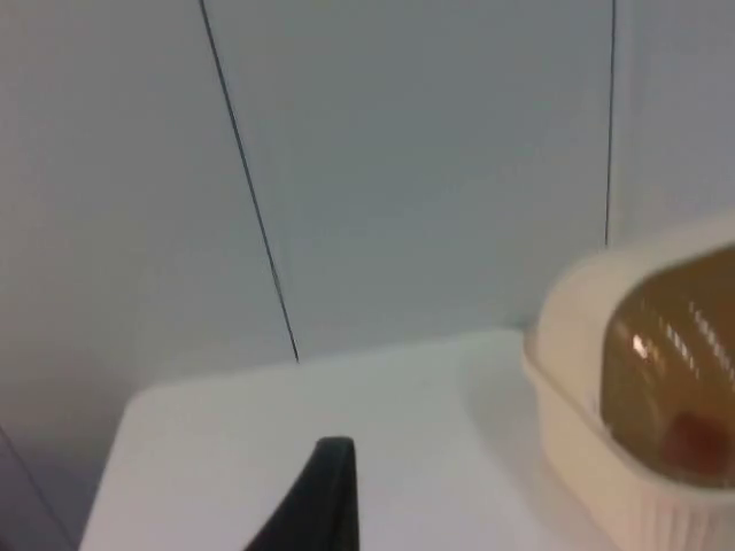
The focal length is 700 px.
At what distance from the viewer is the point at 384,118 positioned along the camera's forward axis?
74.2 cm

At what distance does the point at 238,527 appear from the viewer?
67.4cm

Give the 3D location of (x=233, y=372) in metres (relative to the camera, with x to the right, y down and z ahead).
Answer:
(-0.176, 0.107, 0.898)

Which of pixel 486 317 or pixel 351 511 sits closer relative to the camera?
pixel 351 511

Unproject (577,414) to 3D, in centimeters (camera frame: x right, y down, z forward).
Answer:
(16.5, 10.2, 57.1)

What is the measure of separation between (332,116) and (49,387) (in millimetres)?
489

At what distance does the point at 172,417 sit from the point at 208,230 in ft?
0.754

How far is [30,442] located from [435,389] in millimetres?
535

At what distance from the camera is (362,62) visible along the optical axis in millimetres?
710

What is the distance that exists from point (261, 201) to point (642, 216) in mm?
445

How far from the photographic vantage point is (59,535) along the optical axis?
1.009 m

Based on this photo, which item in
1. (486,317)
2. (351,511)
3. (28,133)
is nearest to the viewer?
(351,511)

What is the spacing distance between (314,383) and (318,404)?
0.133 feet

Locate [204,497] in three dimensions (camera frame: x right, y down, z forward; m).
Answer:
(-0.169, 0.212, 0.716)

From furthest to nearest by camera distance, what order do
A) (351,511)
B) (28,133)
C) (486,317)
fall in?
(486,317) → (28,133) → (351,511)

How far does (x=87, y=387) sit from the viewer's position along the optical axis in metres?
0.885

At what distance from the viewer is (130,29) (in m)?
0.673

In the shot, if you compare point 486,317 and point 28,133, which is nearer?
point 28,133

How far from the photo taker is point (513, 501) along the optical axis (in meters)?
0.659

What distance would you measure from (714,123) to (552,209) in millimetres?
194

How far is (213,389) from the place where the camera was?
874mm

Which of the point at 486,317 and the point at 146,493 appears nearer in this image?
the point at 146,493

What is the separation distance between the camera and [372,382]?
2.766 feet
